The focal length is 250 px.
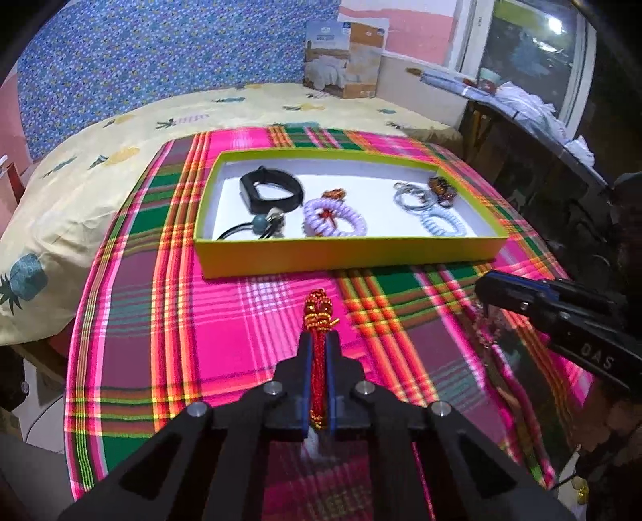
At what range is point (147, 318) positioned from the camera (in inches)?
5.06

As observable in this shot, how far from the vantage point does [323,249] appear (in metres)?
0.15

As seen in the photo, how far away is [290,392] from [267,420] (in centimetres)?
1.5

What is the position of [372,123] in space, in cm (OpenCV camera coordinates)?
(20.2, -56.1, 77.2)

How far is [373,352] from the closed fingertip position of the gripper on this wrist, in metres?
0.04

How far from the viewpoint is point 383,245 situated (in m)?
0.16

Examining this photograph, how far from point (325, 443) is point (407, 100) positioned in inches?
63.76

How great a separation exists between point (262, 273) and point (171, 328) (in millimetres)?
70

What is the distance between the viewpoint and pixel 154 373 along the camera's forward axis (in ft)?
0.35

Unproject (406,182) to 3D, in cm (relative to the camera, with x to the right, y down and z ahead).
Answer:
(11.6, -12.1, 29.1)

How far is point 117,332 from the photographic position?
11.6 cm

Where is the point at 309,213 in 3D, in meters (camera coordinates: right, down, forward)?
(-0.006, -0.047, 0.183)

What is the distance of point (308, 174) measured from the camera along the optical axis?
0.864 ft

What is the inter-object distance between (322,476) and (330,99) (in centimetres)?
144.3

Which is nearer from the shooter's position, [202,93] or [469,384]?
[469,384]

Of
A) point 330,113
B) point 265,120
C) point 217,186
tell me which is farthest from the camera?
point 330,113

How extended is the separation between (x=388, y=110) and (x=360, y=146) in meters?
1.08

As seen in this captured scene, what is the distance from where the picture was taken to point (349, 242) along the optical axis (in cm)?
15.1

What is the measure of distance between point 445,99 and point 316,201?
1371mm

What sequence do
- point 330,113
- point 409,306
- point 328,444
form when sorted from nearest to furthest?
1. point 328,444
2. point 409,306
3. point 330,113

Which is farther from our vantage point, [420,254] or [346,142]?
[346,142]

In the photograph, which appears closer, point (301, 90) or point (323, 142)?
point (323, 142)

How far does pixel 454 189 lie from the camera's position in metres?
0.26

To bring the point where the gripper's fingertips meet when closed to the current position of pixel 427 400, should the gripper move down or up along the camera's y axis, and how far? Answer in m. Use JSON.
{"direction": "down", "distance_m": 0.038}

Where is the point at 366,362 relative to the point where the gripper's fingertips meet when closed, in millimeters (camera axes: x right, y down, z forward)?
(29, 15, 3)

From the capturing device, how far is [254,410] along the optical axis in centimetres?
6.7

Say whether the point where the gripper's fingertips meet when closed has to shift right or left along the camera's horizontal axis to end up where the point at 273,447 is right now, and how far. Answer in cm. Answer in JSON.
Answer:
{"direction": "left", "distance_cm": 2.1}
